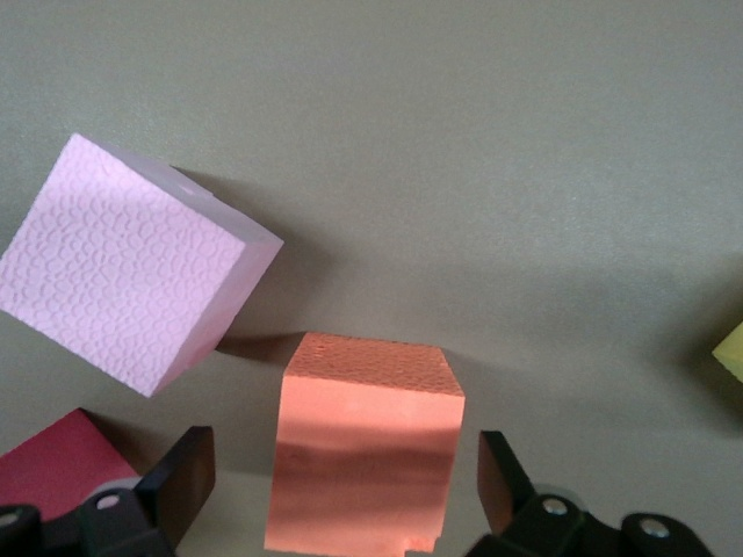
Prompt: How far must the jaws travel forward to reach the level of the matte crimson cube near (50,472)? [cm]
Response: 0.6 cm

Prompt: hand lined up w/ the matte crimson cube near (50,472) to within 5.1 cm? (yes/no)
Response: No

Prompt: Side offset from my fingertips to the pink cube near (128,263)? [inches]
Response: Left 2.5 in

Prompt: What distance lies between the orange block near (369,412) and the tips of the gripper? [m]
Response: 0.032 m

